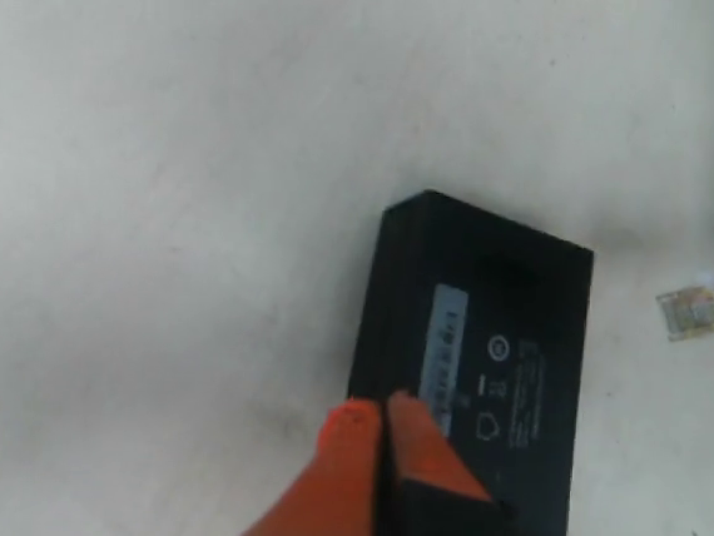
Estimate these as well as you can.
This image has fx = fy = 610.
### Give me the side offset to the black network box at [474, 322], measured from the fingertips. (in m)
right: 0.018 m

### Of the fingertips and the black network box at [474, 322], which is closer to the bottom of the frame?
the fingertips

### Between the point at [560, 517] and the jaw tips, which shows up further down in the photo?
the point at [560, 517]

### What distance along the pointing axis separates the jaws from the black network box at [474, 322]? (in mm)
21 mm

